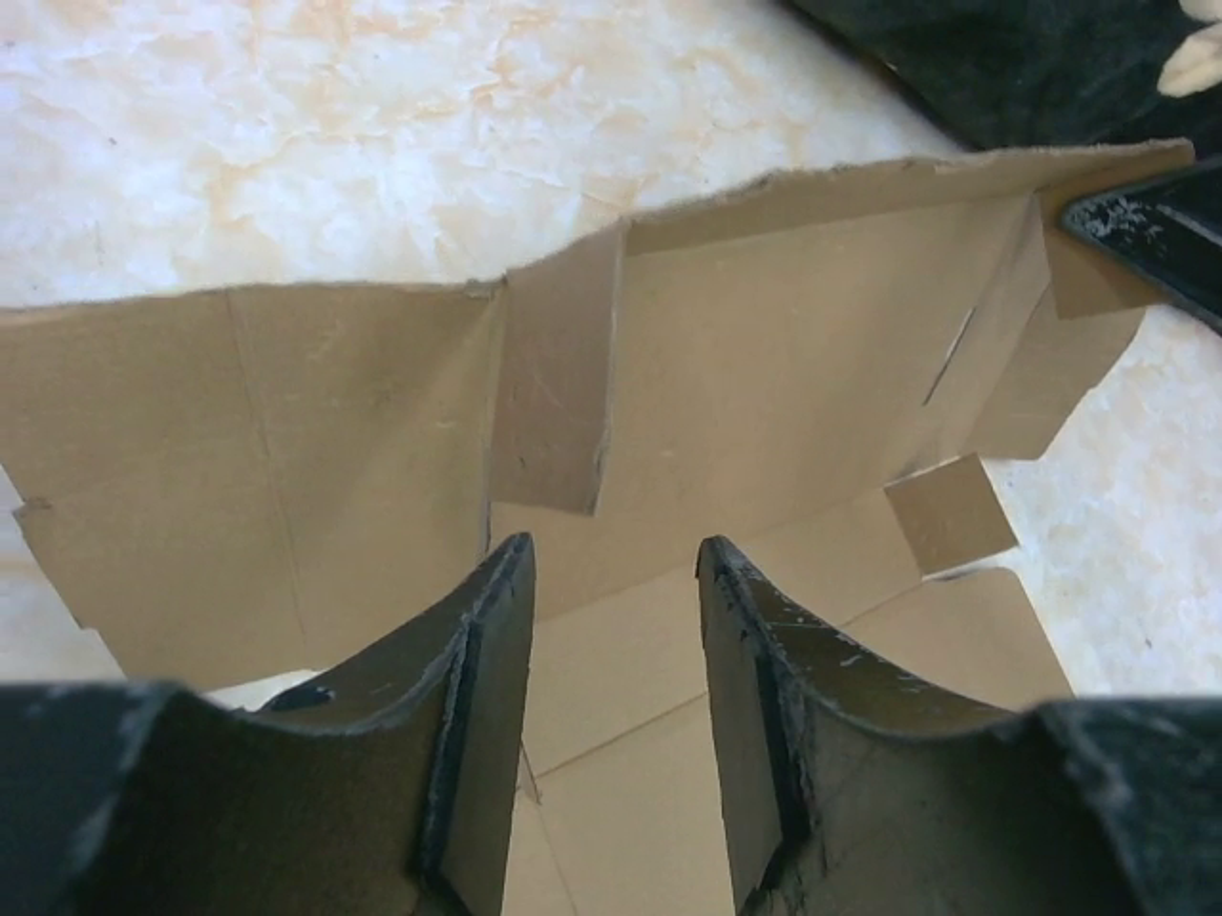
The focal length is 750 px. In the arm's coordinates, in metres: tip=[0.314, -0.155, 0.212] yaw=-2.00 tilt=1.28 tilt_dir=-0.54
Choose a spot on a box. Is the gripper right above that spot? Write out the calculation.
Box: pixel (787, 363)
Spot straight below the gripper: (475, 665)
Gap right in the picture ≈ 0.100 m
Gap up in the picture ≈ 0.109 m
Picture right, in the arm's axes = (cos(yaw), sin(yaw)) = (cos(-2.00), sin(-2.00)) = (-0.416, -0.909)
Picture up, in the arm's axes = (-sin(yaw), cos(yaw)) = (0.909, -0.416)
Move = gap right × picture right + gap up × picture up = 0.100 × (-0.416, -0.909) + 0.109 × (0.909, -0.416) = (0.057, -0.136) m
New position = tip + move = (0.314, -0.155) + (0.057, -0.136) = (0.371, -0.291) m
Length of the move = √(0.057² + (-0.136)²) = 0.147 m
Lined up (within 0.02 m)? 0.147 ≥ 0.02, so no
